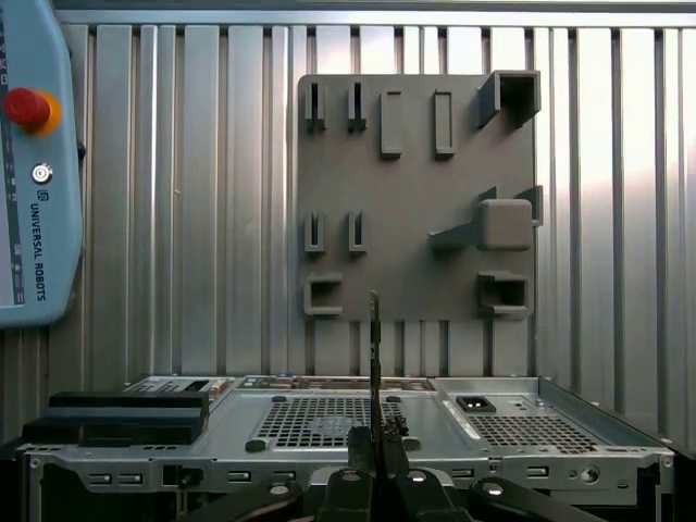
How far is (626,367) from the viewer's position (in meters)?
0.382

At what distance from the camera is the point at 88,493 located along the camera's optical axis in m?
0.218

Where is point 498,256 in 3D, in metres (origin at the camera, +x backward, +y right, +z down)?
(-0.379, 0.134, -0.009)

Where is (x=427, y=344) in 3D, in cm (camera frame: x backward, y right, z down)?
(-38.2, 7.2, 6.8)

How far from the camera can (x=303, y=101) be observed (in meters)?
0.377

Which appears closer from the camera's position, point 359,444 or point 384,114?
point 359,444

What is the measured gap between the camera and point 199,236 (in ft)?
1.249

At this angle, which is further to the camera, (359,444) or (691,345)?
(691,345)

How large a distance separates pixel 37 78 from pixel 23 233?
0.410 feet

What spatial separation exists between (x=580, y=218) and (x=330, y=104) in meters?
0.245

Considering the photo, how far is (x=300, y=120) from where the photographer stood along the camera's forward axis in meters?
0.378

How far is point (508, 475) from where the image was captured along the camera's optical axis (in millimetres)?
213

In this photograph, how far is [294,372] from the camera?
0.380m

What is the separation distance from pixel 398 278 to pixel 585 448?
19.2 centimetres

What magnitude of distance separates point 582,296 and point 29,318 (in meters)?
0.469

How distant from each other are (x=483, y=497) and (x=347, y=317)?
27.6cm

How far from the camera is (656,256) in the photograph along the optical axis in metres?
0.384

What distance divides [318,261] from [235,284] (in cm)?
7.6

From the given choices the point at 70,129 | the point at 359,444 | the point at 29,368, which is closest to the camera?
the point at 359,444

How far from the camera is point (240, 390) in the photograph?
0.323m

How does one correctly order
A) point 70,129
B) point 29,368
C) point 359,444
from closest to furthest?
point 359,444 → point 70,129 → point 29,368

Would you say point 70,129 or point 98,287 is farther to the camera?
point 98,287

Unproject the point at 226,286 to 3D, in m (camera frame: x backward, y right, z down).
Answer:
(-0.380, -0.106, 0.017)
